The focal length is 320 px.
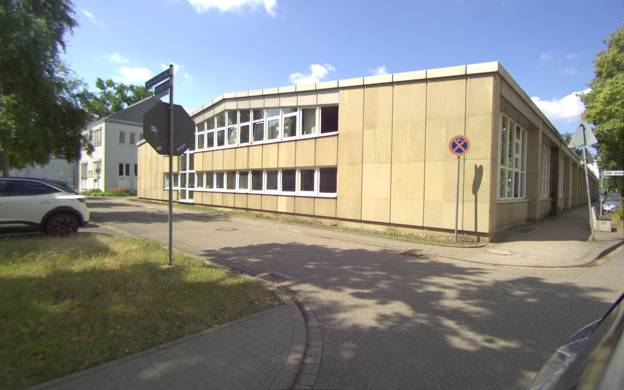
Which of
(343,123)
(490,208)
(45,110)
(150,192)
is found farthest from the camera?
(150,192)

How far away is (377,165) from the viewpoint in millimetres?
11821

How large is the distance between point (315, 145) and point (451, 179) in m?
5.94

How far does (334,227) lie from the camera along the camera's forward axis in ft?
39.0

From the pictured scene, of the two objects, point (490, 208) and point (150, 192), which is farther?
point (150, 192)

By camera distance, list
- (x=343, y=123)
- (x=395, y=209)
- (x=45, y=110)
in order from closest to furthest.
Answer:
(x=395, y=209)
(x=343, y=123)
(x=45, y=110)

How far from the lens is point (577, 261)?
283 inches

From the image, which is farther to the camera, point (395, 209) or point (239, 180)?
point (239, 180)

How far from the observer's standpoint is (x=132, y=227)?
1148 cm

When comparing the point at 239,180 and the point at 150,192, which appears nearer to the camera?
the point at 239,180

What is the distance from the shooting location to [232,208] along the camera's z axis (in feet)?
60.8

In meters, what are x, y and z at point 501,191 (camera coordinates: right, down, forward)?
(6.97, 0.01, 11.59)

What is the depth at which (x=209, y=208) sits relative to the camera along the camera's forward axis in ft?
66.3

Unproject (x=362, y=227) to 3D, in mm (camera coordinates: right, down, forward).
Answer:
(2082, 1324, 12344)

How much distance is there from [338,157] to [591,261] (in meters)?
8.27

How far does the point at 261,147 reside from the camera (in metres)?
16.6

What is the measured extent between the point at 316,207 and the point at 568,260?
866 cm

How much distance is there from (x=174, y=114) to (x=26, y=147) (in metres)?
11.4

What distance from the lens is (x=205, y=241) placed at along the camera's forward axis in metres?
8.76

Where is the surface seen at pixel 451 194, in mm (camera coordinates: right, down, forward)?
(4458, 94, 10036)

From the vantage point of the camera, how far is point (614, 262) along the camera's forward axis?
23.8 feet

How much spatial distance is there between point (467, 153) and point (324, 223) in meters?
5.98

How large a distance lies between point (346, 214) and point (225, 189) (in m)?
9.07
